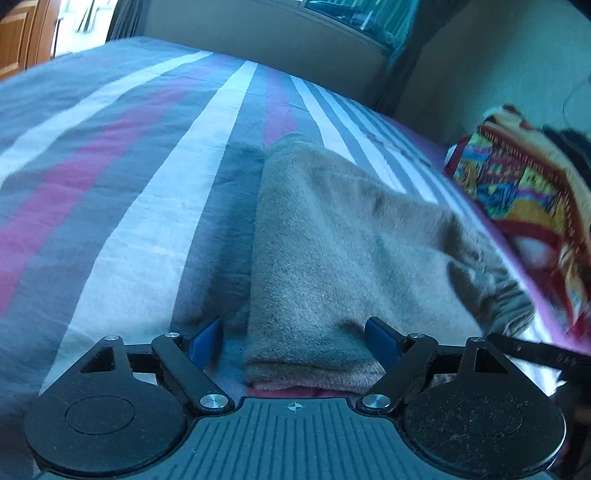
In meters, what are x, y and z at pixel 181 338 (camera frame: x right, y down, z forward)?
(-0.045, 0.032, 0.096)

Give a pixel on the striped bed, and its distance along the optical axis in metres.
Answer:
(140, 184), 0.188 metres

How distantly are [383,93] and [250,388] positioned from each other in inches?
75.39

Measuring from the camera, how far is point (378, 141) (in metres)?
0.63

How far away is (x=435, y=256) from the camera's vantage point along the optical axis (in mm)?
240

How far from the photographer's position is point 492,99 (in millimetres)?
1119

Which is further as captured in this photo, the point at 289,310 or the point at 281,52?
the point at 281,52

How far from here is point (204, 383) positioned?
6.7 cm

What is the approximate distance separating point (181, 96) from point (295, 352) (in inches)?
16.76

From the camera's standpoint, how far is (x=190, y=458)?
4.1 centimetres

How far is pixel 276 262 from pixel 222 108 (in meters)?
0.35

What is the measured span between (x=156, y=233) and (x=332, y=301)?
0.390 ft

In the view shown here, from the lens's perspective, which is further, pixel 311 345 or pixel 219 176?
pixel 219 176

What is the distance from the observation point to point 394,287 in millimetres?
194

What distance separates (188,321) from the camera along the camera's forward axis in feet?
0.44

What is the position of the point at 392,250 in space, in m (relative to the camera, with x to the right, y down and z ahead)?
(0.077, -0.004, 0.215)

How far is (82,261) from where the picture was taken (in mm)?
123

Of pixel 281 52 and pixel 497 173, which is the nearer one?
pixel 497 173
